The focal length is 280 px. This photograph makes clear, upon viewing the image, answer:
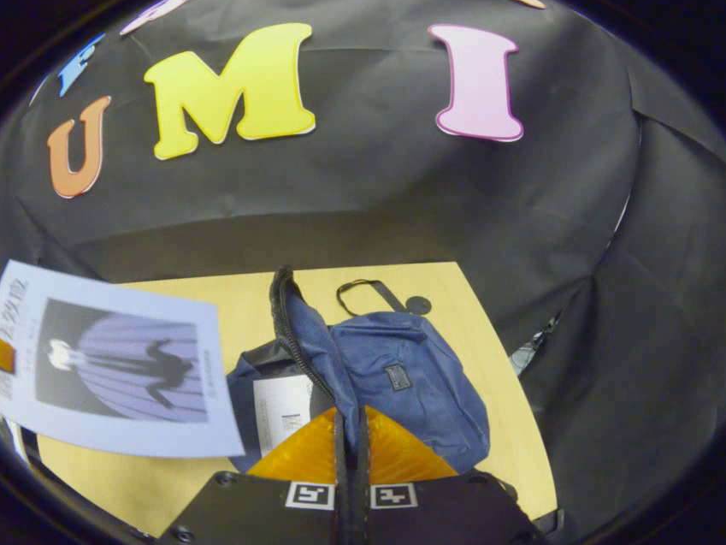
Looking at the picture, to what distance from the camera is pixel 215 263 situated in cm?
65.1

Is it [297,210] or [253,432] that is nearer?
[253,432]

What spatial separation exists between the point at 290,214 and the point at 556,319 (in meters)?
0.96

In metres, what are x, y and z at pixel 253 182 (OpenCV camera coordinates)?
(-0.219, -0.217, 0.524)

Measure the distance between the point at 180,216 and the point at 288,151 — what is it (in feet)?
1.00

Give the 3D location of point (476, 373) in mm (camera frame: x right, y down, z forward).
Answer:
(212, 200, 454)

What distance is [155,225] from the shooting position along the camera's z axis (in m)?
0.55

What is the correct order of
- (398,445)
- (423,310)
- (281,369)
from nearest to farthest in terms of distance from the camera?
(398,445) → (281,369) → (423,310)

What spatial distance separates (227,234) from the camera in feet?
1.94

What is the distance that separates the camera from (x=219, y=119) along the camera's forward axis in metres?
0.43

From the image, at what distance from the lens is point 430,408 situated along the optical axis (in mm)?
344

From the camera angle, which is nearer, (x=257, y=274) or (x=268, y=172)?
(x=268, y=172)

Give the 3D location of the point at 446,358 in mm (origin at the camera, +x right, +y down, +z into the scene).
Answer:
(136, 151, 414)

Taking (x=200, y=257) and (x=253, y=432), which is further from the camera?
(x=200, y=257)

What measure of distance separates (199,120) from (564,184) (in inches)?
30.96

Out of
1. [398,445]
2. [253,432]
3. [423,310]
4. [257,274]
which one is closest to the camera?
[398,445]

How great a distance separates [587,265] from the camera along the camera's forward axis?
2.037 feet

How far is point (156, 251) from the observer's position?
602mm

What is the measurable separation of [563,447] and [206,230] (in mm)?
1361

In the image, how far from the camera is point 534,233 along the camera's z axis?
600 millimetres

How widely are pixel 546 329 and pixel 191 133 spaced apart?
51.04 inches

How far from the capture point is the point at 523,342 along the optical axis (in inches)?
37.00

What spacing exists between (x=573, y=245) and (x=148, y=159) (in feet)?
3.48
